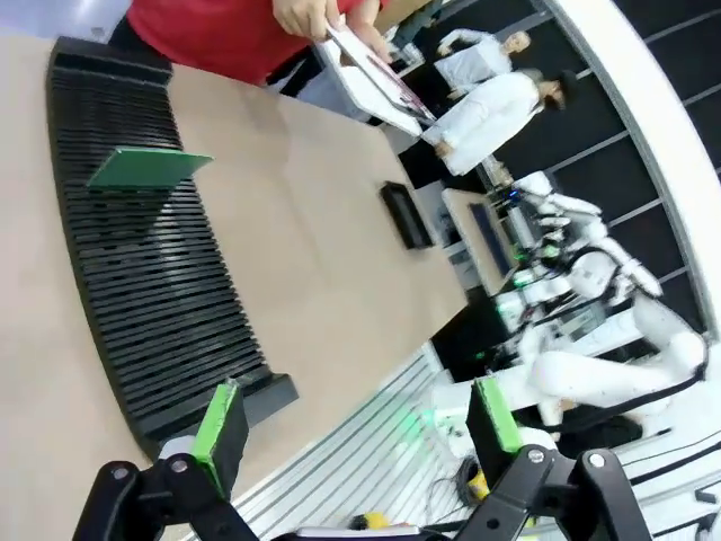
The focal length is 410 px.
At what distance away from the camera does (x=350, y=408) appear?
1.871 feet

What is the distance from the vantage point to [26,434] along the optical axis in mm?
219

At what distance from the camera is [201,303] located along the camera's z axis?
406 millimetres

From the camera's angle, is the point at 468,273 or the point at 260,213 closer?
the point at 260,213

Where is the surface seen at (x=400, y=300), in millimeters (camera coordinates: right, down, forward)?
(83, 49, 840)

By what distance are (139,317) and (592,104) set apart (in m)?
5.362

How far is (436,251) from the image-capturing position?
1146 millimetres

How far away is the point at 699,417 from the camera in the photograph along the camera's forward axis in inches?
111.07

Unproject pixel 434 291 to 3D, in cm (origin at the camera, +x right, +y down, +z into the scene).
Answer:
(18.5, 3.6, 101.0)

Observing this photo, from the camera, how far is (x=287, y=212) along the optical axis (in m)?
0.643

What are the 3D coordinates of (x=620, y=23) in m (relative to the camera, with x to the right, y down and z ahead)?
(3.123, -3.047, 3.501)

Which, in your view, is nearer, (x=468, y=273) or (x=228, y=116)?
(x=228, y=116)

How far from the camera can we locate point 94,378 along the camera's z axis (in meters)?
0.285

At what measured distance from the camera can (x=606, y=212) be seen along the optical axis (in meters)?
4.381

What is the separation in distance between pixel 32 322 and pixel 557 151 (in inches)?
209.23

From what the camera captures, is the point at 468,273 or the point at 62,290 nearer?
the point at 62,290

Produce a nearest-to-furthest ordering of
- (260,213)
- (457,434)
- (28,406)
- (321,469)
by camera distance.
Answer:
(28,406) < (260,213) < (321,469) < (457,434)

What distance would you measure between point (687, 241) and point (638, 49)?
2371 mm

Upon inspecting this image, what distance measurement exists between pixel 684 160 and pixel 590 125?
1.271 meters

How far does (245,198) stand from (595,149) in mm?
5026

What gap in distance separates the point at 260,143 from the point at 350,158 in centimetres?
31.8

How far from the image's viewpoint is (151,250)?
37.9 cm

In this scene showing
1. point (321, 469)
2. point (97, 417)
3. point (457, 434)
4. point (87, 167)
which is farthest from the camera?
point (457, 434)
